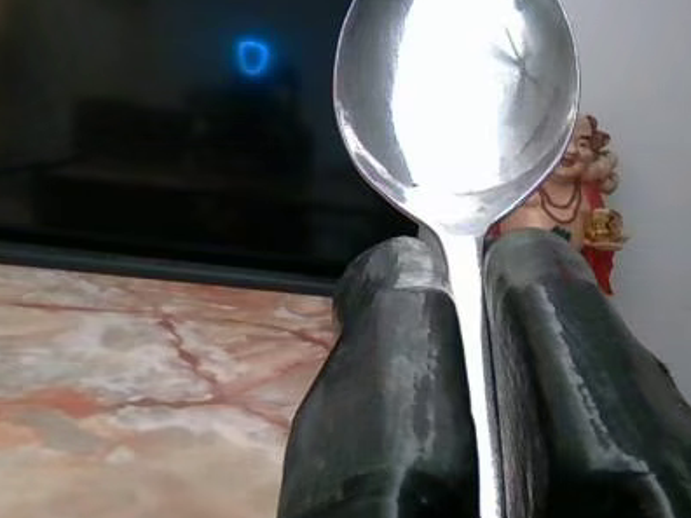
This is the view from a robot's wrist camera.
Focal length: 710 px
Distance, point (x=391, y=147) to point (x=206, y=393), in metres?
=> about 0.498m
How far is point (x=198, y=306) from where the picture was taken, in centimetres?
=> about 81.9cm
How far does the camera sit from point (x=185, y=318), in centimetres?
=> about 77.1cm
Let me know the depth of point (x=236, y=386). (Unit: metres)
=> about 0.604m
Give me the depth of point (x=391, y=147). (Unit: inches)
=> about 4.6in
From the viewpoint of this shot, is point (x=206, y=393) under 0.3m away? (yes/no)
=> no
